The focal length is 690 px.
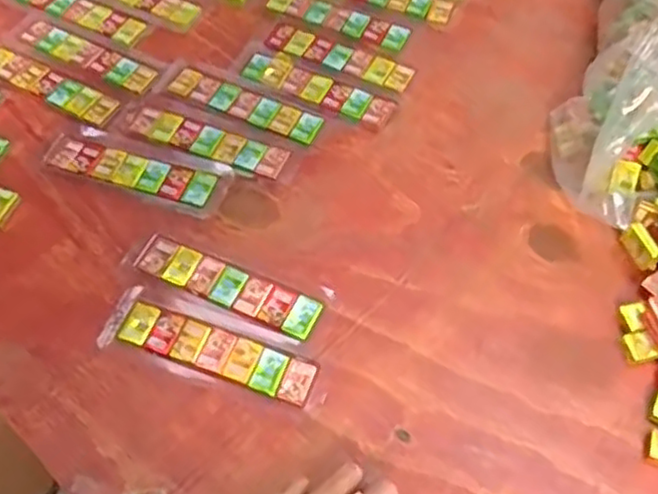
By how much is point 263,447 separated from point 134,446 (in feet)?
0.237

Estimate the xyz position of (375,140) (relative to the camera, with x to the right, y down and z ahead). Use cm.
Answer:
(3.3, -7.7, 49.5)

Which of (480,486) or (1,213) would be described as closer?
(480,486)

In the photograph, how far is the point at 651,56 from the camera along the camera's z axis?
42.2 centimetres

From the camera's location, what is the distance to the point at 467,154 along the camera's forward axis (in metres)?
0.490

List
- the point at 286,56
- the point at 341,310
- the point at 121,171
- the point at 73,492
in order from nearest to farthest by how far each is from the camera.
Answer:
1. the point at 73,492
2. the point at 341,310
3. the point at 121,171
4. the point at 286,56

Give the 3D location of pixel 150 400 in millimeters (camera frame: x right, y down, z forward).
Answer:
(-104, 89, 399)

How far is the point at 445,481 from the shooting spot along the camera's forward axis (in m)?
0.372

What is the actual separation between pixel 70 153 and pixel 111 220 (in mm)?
64

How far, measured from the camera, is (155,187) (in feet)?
1.539

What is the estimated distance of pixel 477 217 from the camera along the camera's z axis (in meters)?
0.465

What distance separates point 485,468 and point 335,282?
0.467 ft

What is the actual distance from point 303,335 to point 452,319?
94 millimetres

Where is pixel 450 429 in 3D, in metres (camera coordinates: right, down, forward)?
(0.068, 0.103, 0.387)

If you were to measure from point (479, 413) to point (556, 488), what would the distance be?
0.182 ft

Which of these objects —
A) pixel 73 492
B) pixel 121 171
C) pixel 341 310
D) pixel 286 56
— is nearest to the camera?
pixel 73 492

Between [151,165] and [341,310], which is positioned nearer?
[341,310]

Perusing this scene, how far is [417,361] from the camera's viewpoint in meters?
0.411

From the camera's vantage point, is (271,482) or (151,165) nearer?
(271,482)

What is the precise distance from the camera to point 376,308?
0.429 metres

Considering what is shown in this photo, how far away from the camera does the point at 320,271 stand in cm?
44.5

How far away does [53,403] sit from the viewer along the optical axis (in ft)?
1.303

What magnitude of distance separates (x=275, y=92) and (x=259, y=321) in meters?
0.187
